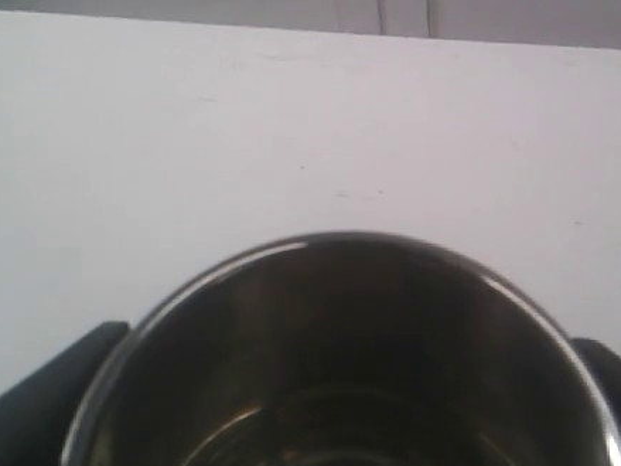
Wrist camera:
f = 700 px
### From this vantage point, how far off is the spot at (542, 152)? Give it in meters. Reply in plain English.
About 0.319 meters from the camera.

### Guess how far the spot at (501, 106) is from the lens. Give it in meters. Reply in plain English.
It's roughly 0.348 meters from the lens.

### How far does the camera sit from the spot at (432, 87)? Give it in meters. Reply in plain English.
The camera is 0.372 meters from the spot at (432, 87).

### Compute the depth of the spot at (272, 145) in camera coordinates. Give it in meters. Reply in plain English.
Looks like 0.363 meters.

